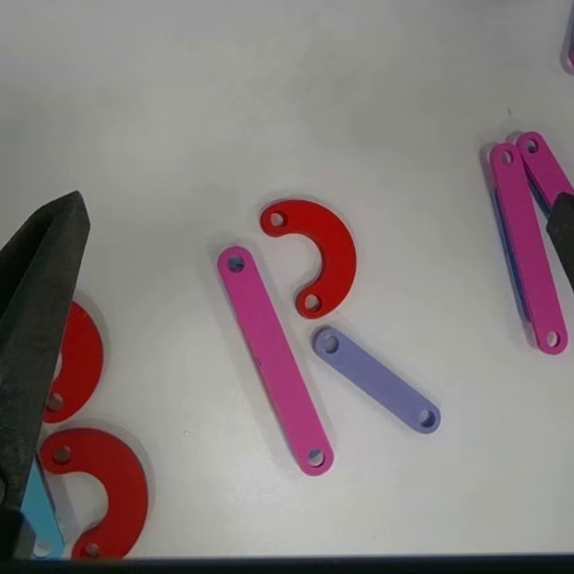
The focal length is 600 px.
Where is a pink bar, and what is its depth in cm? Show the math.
Location: (247, 293)
Edge pixels: (228, 249), (321, 473)
Size in the image = √((321 - 228)² + (473 - 249)²) = 243 px
True size ≈ 13.0 cm
Depth = focal length × true size / size in the image = 600 × 13.0 / 243 = 32.1 cm
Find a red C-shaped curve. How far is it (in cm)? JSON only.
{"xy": [301, 217], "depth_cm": 33.9}
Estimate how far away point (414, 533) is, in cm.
33.3
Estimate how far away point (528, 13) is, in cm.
39.2
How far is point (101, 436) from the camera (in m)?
0.303
